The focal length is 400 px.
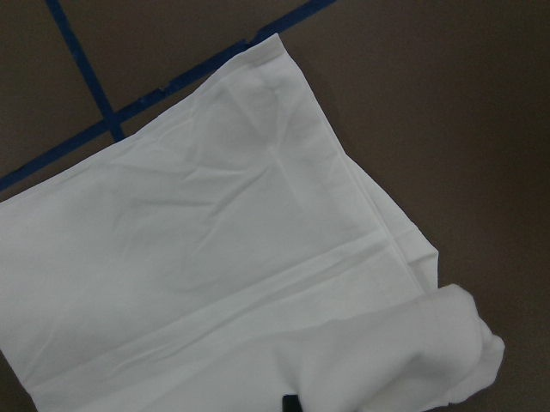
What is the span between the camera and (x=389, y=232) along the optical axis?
28.7 cm

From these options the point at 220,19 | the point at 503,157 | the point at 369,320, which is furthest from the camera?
the point at 220,19

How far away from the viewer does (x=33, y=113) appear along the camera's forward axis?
327 millimetres

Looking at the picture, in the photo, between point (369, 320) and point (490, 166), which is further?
point (490, 166)

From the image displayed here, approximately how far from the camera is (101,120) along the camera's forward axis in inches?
12.62

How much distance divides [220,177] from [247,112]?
0.177 feet

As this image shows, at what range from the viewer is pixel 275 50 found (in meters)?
0.29

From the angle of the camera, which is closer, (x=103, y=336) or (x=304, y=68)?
(x=304, y=68)

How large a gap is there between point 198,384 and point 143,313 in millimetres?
72

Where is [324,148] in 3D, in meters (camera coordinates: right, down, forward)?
(0.036, -0.042, 0.293)

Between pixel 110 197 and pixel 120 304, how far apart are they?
87mm

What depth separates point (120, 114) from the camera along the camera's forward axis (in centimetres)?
31.9

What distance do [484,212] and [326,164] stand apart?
11.7 cm

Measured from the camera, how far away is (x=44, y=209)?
0.32m

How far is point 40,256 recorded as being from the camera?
327 mm

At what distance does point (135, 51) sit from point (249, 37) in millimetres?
92

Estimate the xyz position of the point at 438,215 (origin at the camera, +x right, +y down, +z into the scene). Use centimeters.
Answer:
(11.8, 0.8, 28.7)

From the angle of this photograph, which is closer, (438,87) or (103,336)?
(438,87)

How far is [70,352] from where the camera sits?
0.33m

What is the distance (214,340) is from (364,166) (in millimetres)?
178

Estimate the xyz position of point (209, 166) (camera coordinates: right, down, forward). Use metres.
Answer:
(-0.052, -0.029, 0.307)

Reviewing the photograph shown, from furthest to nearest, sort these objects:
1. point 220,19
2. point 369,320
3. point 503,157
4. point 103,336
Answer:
point 103,336, point 220,19, point 503,157, point 369,320

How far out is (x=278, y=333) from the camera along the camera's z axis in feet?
0.99
